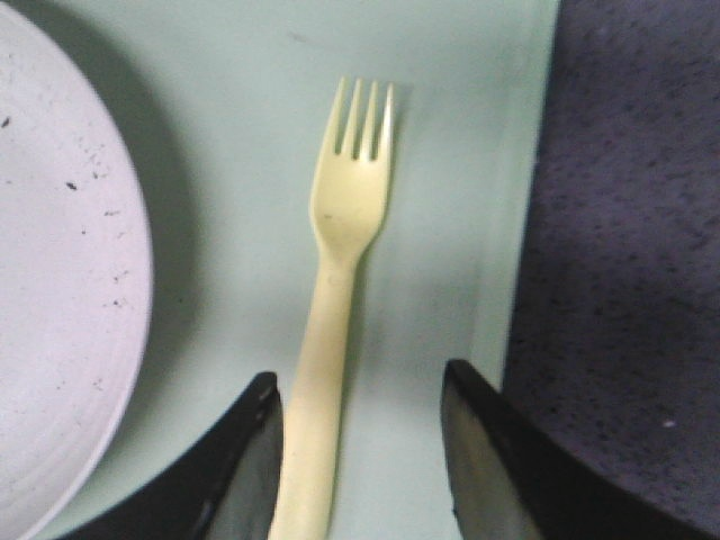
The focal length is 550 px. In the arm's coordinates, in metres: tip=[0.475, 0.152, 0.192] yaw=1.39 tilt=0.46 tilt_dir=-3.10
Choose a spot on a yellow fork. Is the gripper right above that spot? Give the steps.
Yellow fork: at (349, 197)
Going straight down, the gripper lands at: (392, 370)
Error right in the image ≈ -0.012 m
Error up in the image ≈ 0.058 m
Image right, in the arm's axes = (cos(yaw), sin(yaw)) = (cos(1.39), sin(1.39)) = (0.180, 0.984)
Image up, in the arm's axes = (-sin(yaw), cos(yaw)) = (-0.984, 0.180)
Move = error right × image right + error up × image up = -0.012 × (0.180, 0.984) + 0.058 × (-0.984, 0.180) = (-0.059, -0.001) m
New position = tip + move = (0.475, 0.152) + (-0.059, -0.001) = (0.416, 0.151) m
Distance to move = √((-0.059)² + (-0.001)²) = 0.059 m
Lined up (within 0.02 m)? 0.059 ≥ 0.02, so no
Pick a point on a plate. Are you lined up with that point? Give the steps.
Plate: at (73, 224)
Going straight down, the gripper lands at: (392, 370)
Error right in the image ≈ -0.105 m
Error up in the image ≈ 0.052 m
Image right, in the arm's axes = (cos(yaw), sin(yaw)) = (cos(1.39), sin(1.39)) = (0.180, 0.984)
Image up, in the arm's axes = (-sin(yaw), cos(yaw)) = (-0.984, 0.180)
Move = error right × image right + error up × image up = -0.105 × (0.180, 0.984) + 0.052 × (-0.984, 0.180) = (-0.070, -0.094) m
New position = tip + move = (0.475, 0.152) + (-0.070, -0.094) = (0.405, 0.058) m
Distance to move = √((-0.070)² + (-0.094)²) = 0.117 m
Lined up (within 0.02 m)? 0.117 ≥ 0.02, so no
